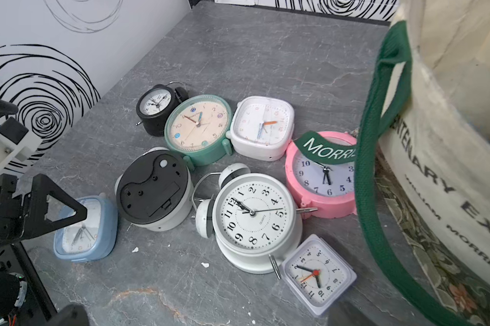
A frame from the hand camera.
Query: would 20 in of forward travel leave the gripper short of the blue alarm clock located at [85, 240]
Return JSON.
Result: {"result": false}
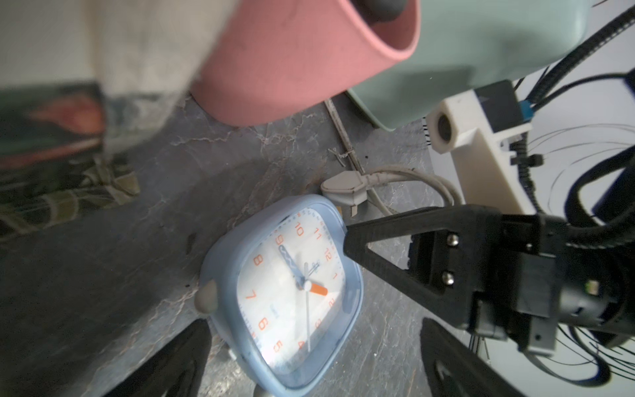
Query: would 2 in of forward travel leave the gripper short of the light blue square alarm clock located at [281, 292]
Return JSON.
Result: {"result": false}
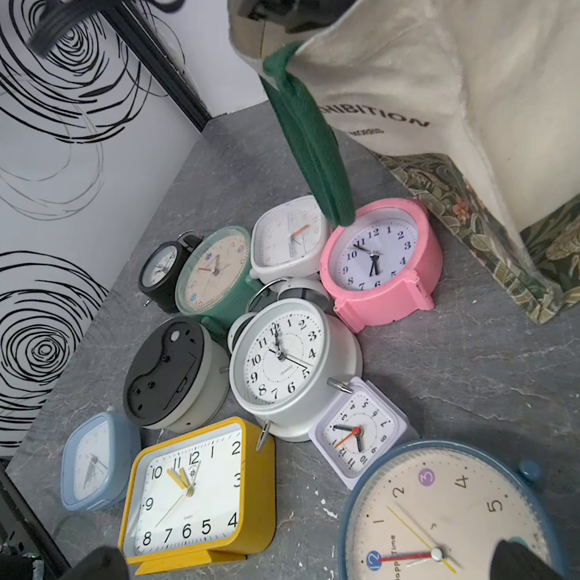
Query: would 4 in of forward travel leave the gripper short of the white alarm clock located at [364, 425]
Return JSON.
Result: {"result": true}
